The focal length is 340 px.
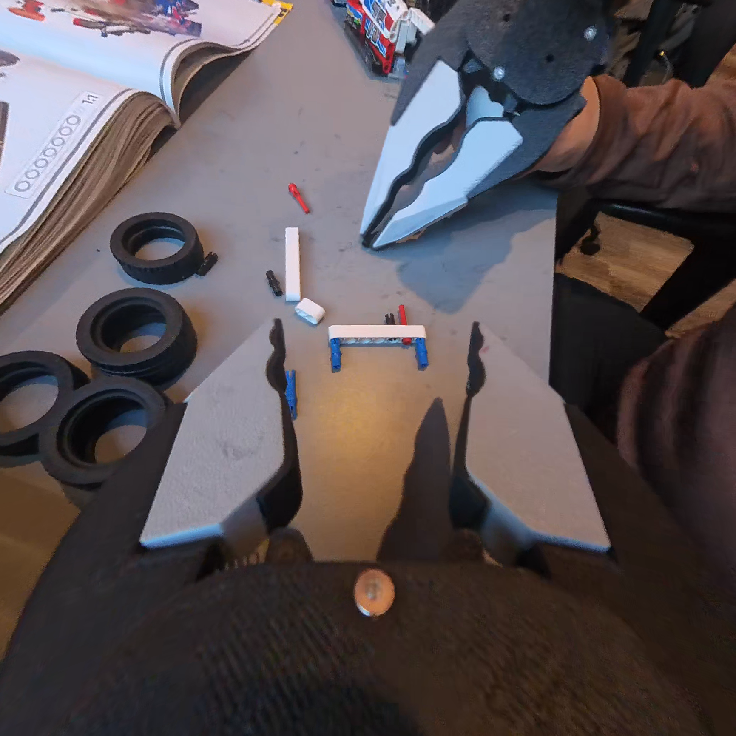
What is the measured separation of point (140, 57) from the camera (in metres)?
0.225

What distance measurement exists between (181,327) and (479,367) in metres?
0.132

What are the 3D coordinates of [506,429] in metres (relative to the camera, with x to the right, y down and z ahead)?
(0.033, 0.014, 0.081)

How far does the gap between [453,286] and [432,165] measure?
0.123 metres

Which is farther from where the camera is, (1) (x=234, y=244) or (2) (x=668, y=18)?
(2) (x=668, y=18)

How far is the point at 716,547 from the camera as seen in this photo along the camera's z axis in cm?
18.5

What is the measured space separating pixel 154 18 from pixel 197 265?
0.960ft

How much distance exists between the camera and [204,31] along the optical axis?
1.008 ft

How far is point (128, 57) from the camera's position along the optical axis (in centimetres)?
22.5

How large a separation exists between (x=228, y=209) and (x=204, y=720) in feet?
0.795

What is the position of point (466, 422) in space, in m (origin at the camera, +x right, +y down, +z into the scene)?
(0.025, 0.013, 0.084)

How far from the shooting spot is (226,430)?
3.26 inches

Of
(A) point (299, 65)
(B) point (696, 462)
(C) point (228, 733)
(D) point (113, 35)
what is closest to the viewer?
(C) point (228, 733)

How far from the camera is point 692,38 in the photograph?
852 millimetres

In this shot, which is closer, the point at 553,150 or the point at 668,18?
the point at 553,150

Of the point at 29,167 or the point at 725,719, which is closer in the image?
the point at 725,719

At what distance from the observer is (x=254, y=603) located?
0.051 m

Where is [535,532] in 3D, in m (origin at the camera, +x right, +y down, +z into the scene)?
(0.030, 0.029, 0.062)

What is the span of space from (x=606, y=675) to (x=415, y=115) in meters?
0.235

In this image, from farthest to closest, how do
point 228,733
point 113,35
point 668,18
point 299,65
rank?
point 668,18
point 299,65
point 113,35
point 228,733

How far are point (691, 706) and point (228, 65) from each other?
434 millimetres

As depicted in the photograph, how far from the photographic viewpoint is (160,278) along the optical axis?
18.6 centimetres

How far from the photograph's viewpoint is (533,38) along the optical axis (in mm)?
165
